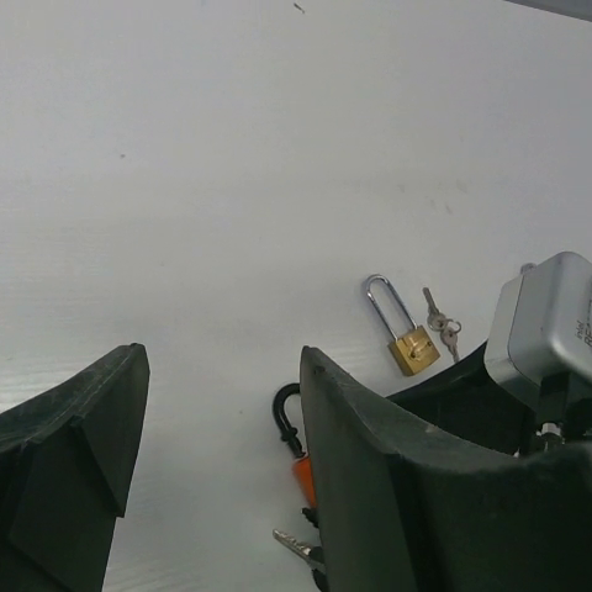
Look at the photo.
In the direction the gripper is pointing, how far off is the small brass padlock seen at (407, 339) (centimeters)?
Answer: 10.7 cm
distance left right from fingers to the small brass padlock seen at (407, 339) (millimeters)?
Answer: Right 120 mm
